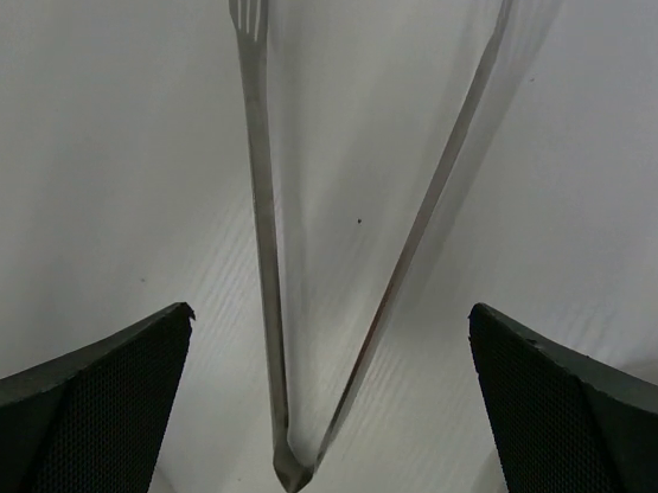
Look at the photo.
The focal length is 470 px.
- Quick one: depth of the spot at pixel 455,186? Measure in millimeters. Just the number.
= 218
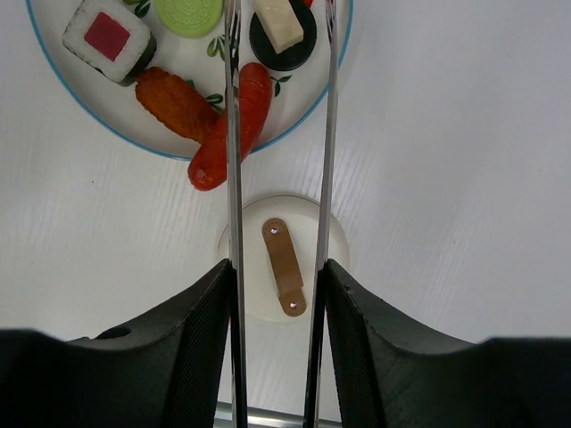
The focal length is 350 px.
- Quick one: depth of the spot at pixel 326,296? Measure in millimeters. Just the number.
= 144
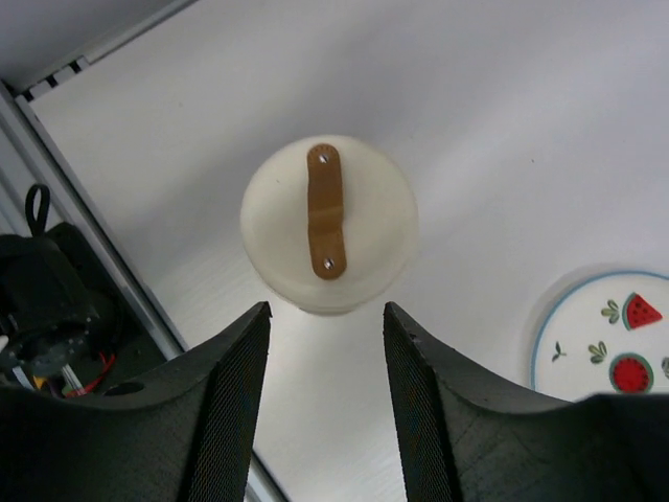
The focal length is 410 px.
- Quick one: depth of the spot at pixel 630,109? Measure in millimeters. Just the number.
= 431
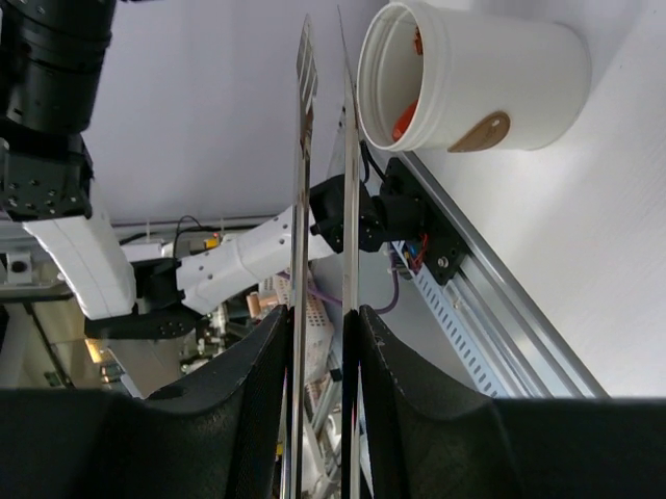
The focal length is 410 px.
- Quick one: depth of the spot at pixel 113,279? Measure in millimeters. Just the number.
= 436
